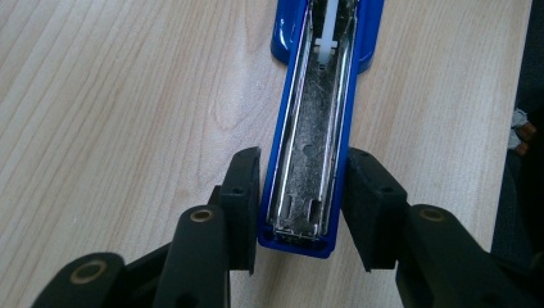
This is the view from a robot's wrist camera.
[request] Between the swung-back lid near <314, 128> and pixel <25, 60>, which is further from where the shot was taken?
Options: pixel <25, 60> | the swung-back lid near <314, 128>
[reply] pixel <25, 60>
[request] Which sits further from the lens, pixel <290, 73> or pixel <493, 144>?
Options: pixel <493, 144> | pixel <290, 73>
[reply] pixel <493, 144>
[request] Estimate depth: pixel <485, 188>.
Options: 12.4 cm | 24.4 cm
[reply] 12.4 cm
[request] Is the distance from the camera to pixel <60, 45> smaller than the distance from the camera to pixel <385, 226>?
Options: No | Yes
[reply] No
[request] Is distance camera to pixel <19, 18> smaller than 8.4 cm?
Options: No | Yes
[reply] No
